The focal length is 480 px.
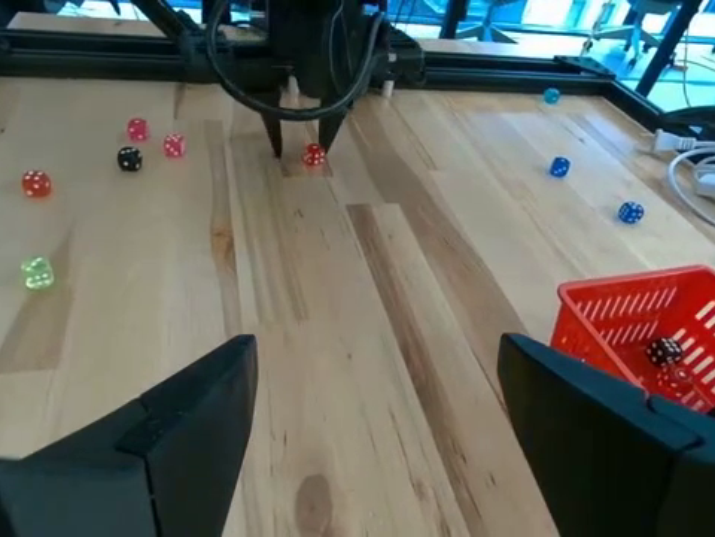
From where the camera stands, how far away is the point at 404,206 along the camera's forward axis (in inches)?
15.28

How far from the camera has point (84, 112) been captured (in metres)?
0.420

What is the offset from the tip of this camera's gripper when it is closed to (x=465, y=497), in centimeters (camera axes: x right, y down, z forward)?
(4.3, 8.7, 11.3)

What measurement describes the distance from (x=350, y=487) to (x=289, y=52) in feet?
0.909

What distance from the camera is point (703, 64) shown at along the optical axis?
3569 millimetres

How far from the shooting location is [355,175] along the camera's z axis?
0.411m

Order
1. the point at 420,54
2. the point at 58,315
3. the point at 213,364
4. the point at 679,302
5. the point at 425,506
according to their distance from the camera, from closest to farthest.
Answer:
the point at 213,364, the point at 425,506, the point at 58,315, the point at 679,302, the point at 420,54

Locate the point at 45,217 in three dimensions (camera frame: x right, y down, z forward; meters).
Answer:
(-0.210, -0.035, 0.314)

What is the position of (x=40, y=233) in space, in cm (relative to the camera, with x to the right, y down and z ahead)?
(-20.5, -2.3, 30.3)

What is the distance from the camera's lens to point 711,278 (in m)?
0.286

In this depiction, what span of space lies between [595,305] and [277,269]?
19.0cm

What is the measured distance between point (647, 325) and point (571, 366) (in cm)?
25.5

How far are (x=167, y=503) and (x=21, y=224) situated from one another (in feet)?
1.044

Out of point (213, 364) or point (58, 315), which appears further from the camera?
point (58, 315)

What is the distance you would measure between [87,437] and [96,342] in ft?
0.713

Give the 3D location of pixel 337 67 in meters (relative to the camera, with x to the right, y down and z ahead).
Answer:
(-0.013, -0.127, 0.304)

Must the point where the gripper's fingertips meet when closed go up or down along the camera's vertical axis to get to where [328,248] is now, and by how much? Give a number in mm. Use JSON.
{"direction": "up", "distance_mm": 32}

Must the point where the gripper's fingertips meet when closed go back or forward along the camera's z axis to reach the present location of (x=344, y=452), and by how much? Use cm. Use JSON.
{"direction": "forward", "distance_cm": 11.9}

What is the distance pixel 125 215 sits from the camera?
1.076 ft

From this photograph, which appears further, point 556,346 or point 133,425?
point 556,346

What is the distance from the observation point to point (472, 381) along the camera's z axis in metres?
0.272

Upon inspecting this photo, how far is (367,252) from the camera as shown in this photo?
0.339m

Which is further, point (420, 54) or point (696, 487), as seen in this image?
point (420, 54)

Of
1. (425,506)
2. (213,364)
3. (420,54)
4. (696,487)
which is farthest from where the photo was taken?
(420,54)

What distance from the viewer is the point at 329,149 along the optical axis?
435 mm

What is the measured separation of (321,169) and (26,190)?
0.719ft

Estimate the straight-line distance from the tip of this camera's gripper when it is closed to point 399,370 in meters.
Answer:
0.165
